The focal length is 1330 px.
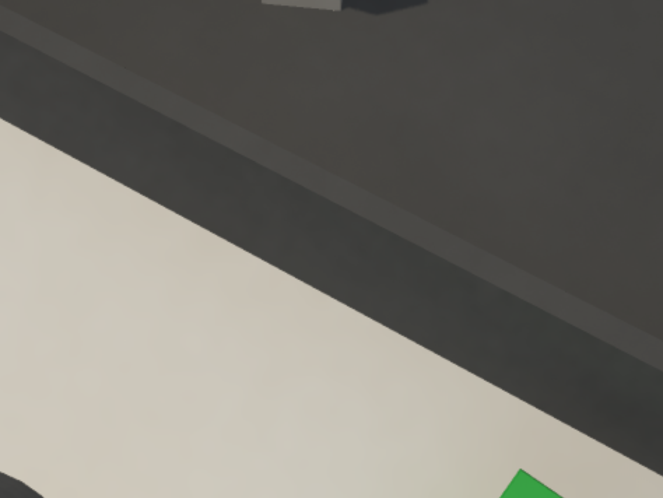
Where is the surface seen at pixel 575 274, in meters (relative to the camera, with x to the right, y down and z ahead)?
(0.087, 0.009, 0.480)

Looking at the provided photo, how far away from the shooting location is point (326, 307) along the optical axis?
1.574 ft

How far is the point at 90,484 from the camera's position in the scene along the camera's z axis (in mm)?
452

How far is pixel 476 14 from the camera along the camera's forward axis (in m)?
0.532

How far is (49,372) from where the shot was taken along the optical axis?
470mm

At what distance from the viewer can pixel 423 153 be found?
50.4 cm

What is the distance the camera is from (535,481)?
1.344ft

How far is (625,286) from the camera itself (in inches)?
18.83

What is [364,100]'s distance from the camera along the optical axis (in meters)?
0.515

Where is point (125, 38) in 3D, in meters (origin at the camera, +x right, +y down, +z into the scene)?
(-0.083, -0.085, 0.530)

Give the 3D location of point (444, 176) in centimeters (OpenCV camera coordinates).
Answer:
(4.2, -2.7, 49.9)

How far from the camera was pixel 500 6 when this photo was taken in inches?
20.99
